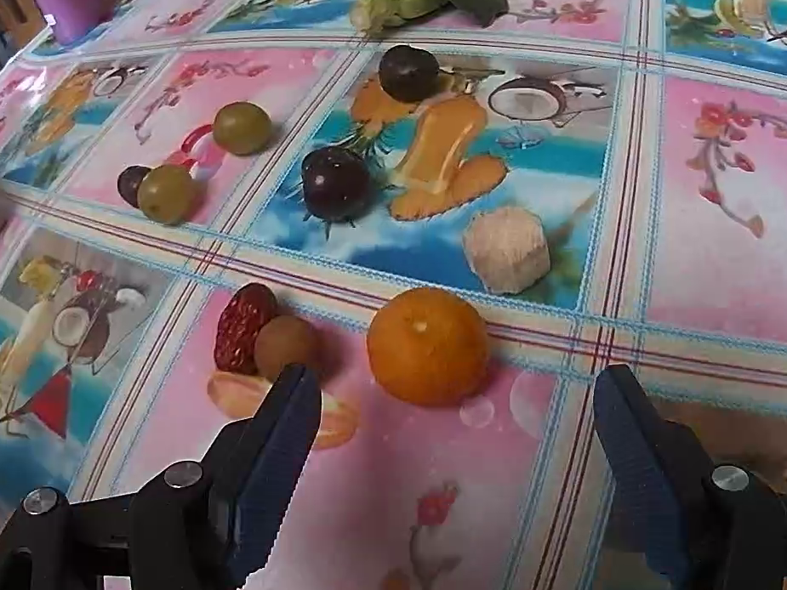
the orange located at (424, 342) how wide
1.2 inches

The purple bottle located at (71, 8) is how far from the red fruit located at (250, 307)?
17.2 inches

